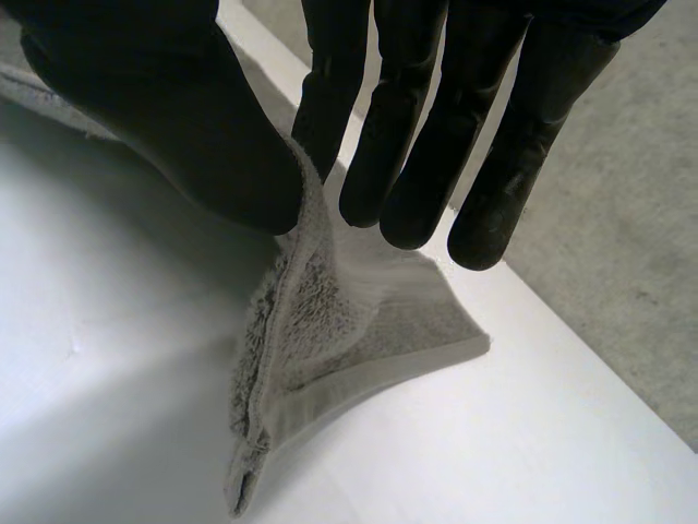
[request] How far off is the point at (160, 312) from whoever took this picture? Give it in inches.
[reply] approximately 9.6 inches
[request] What's the distance from my viewpoint to the point at (673, 214)? Give it in inches.
[reply] approximately 22.4 inches
[request] Roughly how far is the point at (673, 214) from the point at (160, 312) in the actual scene? Give it in inches.
[reply] approximately 25.2 inches
[request] Identify whichever of the point at (488, 306) and the point at (153, 295) lies farther from the camera.
[reply] the point at (488, 306)
